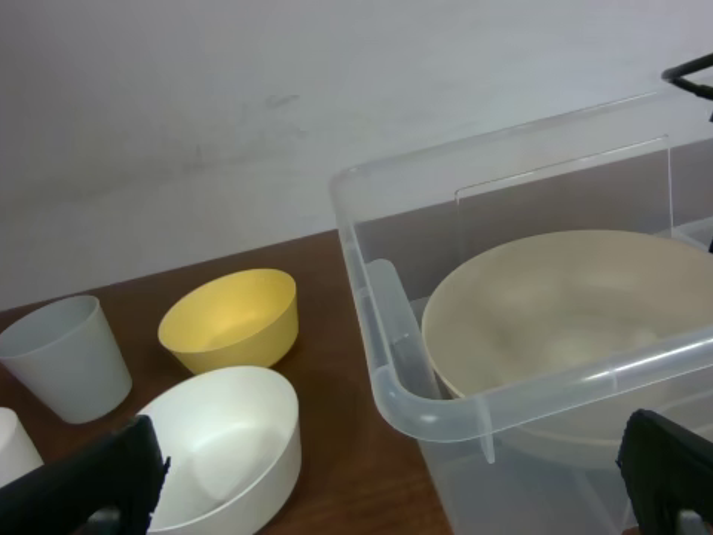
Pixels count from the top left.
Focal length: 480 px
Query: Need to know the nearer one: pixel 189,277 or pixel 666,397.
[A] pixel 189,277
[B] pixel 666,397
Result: [B] pixel 666,397
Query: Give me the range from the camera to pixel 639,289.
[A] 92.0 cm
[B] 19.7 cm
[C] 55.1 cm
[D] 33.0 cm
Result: [D] 33.0 cm
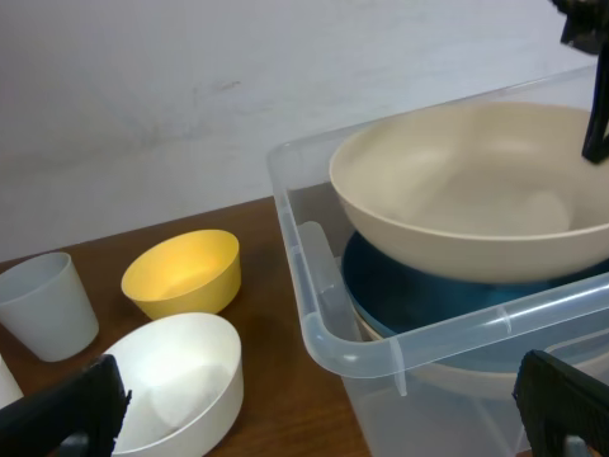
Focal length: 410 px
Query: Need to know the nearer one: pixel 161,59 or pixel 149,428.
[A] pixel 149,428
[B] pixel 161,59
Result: [A] pixel 149,428
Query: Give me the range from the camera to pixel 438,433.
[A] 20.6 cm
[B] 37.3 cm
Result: [A] 20.6 cm
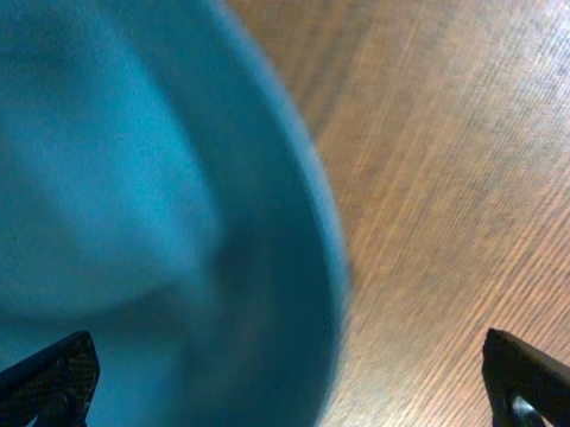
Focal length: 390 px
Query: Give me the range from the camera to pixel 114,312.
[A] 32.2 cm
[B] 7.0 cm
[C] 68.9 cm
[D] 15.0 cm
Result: [D] 15.0 cm
